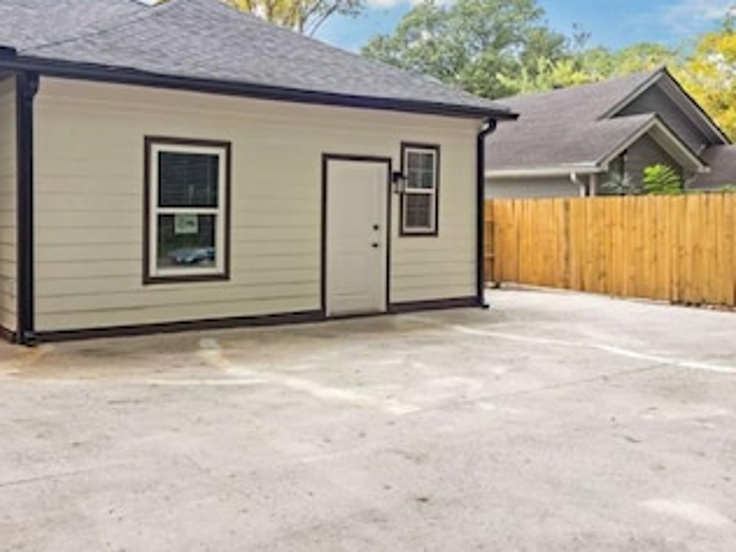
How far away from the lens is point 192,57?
26.4 ft

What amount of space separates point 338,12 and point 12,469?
22.7 metres

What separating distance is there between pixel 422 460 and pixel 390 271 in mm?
5653

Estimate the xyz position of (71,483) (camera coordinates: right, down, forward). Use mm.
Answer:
(-1346, 936, 3527)

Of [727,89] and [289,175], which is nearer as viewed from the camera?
[289,175]

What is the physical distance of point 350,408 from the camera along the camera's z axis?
16.2 feet

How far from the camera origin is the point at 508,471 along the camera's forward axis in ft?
12.3

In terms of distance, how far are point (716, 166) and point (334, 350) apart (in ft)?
49.3

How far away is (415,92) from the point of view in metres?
9.45

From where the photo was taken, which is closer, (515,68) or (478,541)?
(478,541)

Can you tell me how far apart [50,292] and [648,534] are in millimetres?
5866

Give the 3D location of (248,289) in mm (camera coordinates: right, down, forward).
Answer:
(-1299, 146, 8366)

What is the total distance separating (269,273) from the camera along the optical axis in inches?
334

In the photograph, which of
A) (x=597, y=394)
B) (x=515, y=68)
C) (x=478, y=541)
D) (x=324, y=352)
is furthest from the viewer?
(x=515, y=68)

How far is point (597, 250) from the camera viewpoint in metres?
12.3

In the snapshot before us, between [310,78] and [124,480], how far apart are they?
235 inches

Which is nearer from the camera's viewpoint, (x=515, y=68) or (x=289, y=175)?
(x=289, y=175)

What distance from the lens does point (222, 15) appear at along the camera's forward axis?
9941 mm

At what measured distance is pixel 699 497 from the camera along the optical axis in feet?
11.2

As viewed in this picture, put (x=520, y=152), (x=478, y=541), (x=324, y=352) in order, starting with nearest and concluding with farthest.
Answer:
1. (x=478, y=541)
2. (x=324, y=352)
3. (x=520, y=152)

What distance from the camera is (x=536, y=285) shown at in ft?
43.6

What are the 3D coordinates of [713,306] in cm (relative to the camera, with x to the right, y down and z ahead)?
(479, 41, 1071)

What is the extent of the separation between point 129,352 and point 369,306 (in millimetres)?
3253
